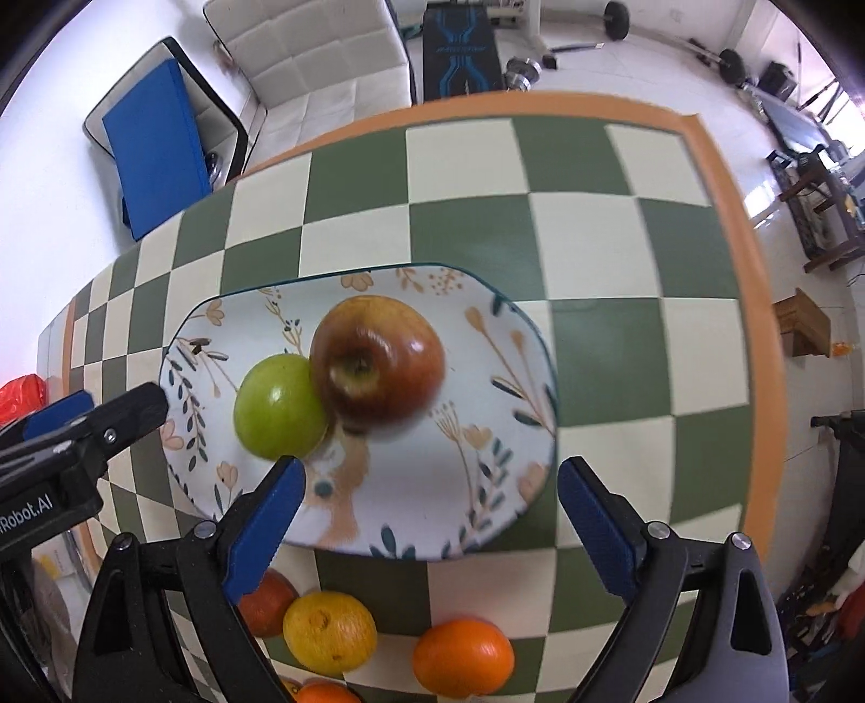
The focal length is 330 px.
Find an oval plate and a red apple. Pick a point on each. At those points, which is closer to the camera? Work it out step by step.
Oval plate: at (433, 489), depth: about 18.2 cm
Red apple: at (377, 357), depth: about 13.5 cm
Depths: 13.5 < 18.2
Closer to the camera: red apple
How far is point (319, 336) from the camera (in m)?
0.144
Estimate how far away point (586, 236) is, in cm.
18.7
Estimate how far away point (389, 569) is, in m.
0.191
